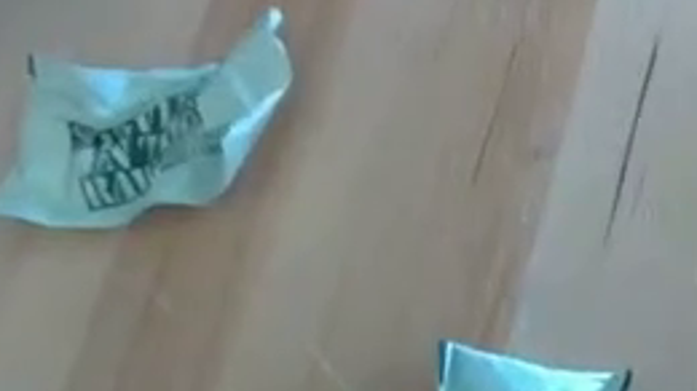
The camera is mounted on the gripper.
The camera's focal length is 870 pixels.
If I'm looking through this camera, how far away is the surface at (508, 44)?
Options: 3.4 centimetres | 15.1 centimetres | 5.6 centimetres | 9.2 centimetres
15.1 centimetres
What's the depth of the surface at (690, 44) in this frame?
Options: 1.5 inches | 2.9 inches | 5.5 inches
5.5 inches
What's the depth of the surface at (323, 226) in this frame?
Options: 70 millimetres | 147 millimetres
147 millimetres
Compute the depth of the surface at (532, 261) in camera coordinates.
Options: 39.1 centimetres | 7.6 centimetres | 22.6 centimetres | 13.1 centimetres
13.1 centimetres
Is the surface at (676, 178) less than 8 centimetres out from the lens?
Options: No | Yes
No
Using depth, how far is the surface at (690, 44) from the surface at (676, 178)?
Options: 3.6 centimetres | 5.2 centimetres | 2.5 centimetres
2.5 centimetres
